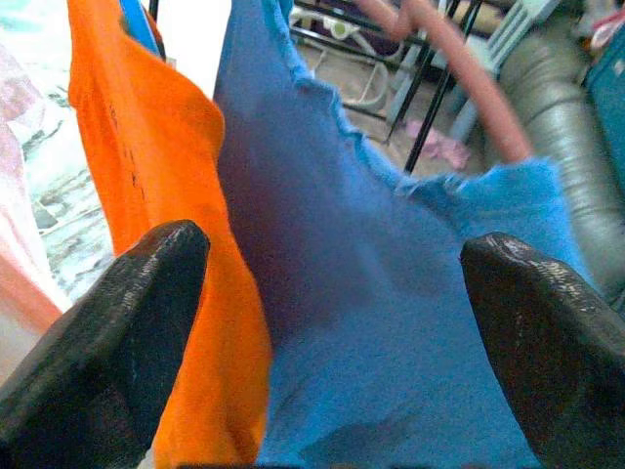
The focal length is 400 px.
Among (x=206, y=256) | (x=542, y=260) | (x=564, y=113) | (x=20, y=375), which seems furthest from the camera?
(x=564, y=113)

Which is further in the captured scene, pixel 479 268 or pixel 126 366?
pixel 479 268

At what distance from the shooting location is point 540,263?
74 mm

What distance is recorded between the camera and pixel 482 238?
0.303 feet

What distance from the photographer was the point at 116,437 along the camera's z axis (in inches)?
2.41

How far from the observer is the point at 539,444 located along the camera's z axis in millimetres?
71

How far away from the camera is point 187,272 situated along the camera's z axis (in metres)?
0.09

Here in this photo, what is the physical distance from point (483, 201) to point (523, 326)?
5.0 centimetres

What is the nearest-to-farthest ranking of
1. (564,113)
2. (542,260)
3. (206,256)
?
(542,260) < (206,256) < (564,113)

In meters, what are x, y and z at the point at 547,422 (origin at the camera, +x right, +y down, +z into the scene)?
(0.040, 0.033, 0.068)

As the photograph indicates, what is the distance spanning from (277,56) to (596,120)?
35.56 inches

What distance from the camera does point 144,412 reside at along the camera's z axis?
2.65 inches

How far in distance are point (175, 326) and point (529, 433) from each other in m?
0.07

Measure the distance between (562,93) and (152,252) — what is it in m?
1.09

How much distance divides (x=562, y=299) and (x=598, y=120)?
3.284ft

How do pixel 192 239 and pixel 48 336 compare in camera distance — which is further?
pixel 192 239

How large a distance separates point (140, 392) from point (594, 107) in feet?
3.54

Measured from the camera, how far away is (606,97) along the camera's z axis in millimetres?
845

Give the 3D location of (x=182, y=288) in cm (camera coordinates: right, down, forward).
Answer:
(-2.8, 1.2, 8.4)

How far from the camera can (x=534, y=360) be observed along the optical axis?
7.1 cm

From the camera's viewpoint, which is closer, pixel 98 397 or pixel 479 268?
pixel 98 397

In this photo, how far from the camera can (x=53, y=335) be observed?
0.194 feet

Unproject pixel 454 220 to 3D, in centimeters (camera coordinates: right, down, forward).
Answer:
(4.4, -0.3, 12.5)
